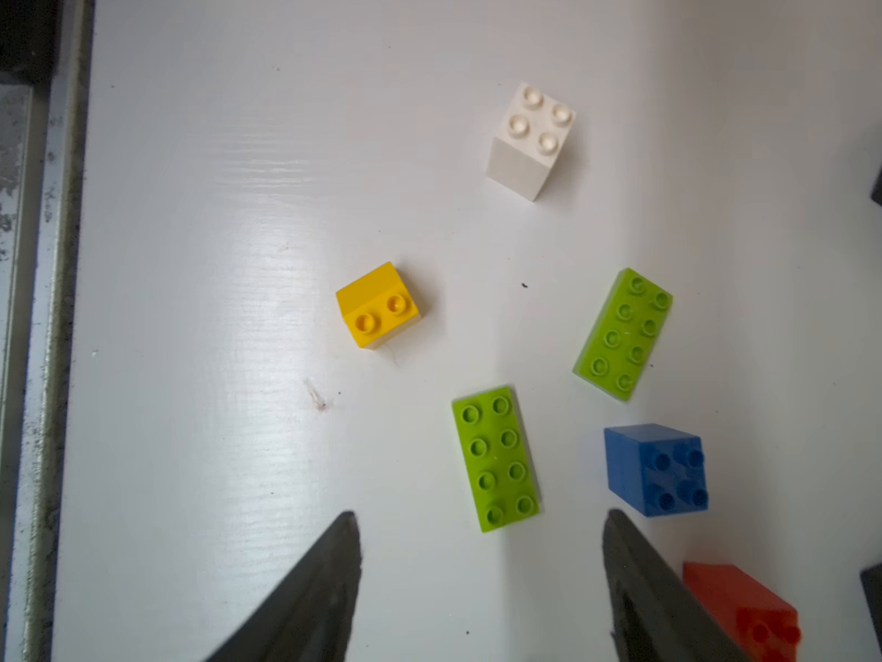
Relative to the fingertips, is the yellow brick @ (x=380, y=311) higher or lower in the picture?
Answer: higher
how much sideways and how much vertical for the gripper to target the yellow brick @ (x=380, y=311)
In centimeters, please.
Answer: left 5.1 and up 1.4
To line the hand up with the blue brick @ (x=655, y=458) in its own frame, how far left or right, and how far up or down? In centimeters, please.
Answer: right 7.6 and down 3.5
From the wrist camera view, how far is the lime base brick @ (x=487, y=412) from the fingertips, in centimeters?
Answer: 10.1
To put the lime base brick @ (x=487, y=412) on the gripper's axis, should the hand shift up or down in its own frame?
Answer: down
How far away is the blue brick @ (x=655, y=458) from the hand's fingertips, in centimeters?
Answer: 10.4
